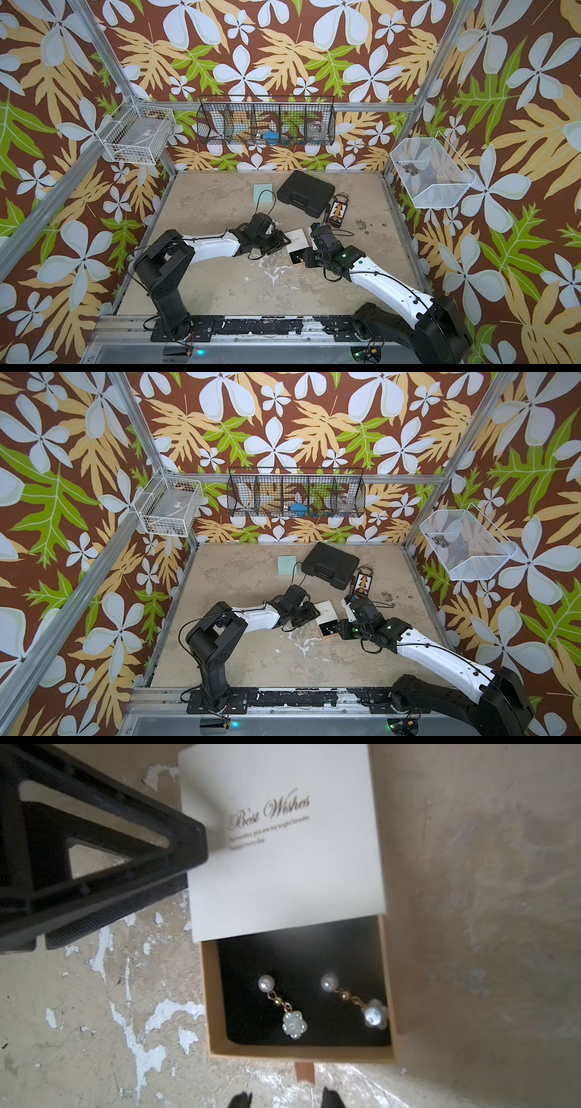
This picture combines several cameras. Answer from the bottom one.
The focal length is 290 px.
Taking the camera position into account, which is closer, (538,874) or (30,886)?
(30,886)

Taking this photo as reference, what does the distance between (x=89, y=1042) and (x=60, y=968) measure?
64mm

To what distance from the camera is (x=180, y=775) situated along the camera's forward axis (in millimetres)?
151

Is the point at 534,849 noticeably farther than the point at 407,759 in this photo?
No

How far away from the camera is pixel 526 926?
0.127 m

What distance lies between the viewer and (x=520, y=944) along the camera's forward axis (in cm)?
12.7

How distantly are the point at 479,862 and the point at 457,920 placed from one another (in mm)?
26

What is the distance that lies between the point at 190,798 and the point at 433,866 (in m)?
0.122

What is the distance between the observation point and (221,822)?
0.141 meters

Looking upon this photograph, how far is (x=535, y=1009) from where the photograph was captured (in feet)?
0.406

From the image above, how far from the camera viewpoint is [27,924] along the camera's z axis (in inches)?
3.30

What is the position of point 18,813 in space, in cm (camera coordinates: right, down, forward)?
(-8.4, -3.2, 8.9)

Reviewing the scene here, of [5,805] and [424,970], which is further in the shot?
[424,970]

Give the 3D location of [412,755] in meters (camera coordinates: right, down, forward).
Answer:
(0.059, -0.076, 0.148)

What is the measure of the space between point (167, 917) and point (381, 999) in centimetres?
14.6

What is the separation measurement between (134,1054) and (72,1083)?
0.074 m

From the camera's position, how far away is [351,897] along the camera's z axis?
11.8cm

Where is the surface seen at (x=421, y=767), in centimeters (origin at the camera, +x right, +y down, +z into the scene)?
(6.3, -7.0, 14.6)

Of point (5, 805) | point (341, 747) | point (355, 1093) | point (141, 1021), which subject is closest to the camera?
point (5, 805)

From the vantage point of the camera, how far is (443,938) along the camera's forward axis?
0.138 metres

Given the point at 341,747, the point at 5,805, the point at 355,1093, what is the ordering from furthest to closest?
1. the point at 355,1093
2. the point at 341,747
3. the point at 5,805

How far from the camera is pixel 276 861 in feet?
0.426

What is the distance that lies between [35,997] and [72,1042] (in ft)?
0.190
